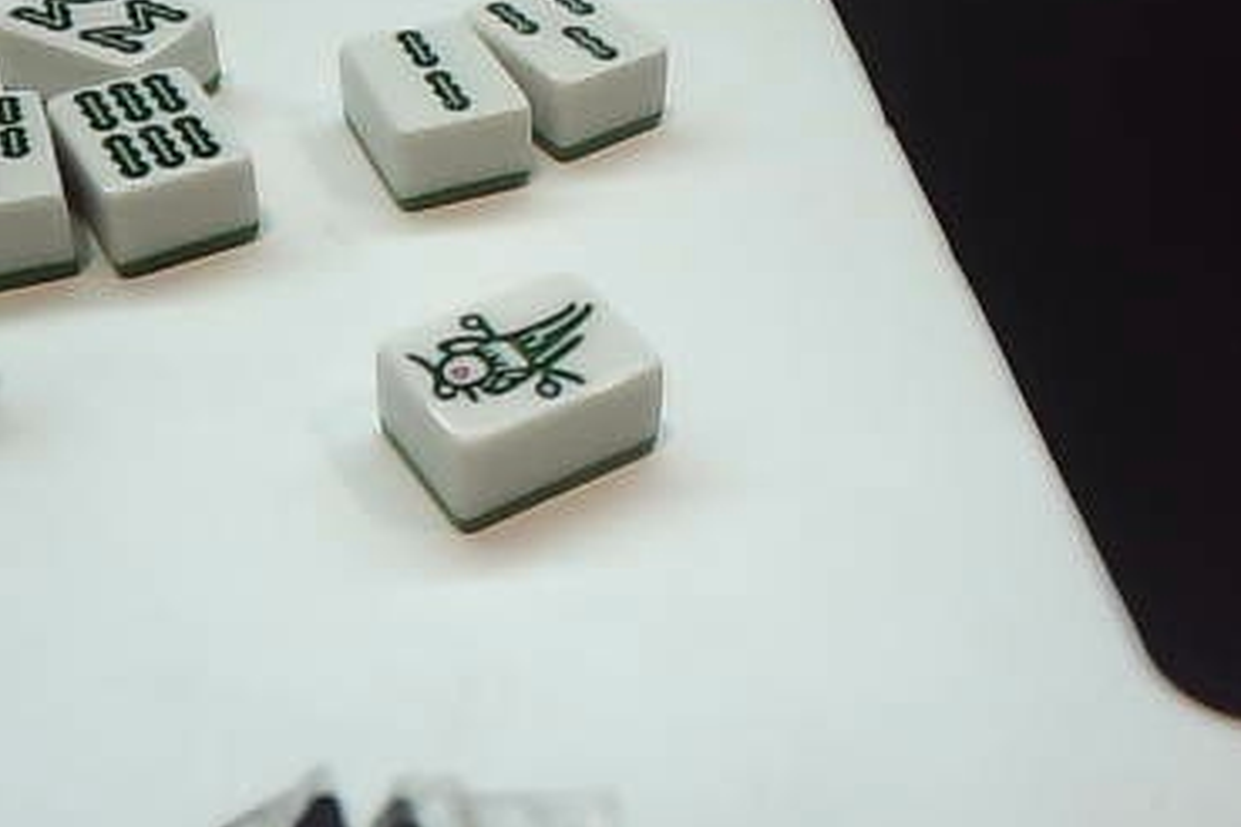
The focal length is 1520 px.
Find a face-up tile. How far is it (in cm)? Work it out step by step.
Pixel: (79, 159)
Edge pixels: (74, 194), (234, 141)
Size in the image = sqrt((234 - 74)**2 + (194 - 141)**2) = 169 px
Real size ~ 3.5 cm
Depth = focal length * real size / size in the image = 1520 * 3.5 / 169 = 31.5 cm
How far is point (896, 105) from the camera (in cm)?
37.6
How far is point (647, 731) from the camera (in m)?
0.237
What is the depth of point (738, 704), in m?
0.241
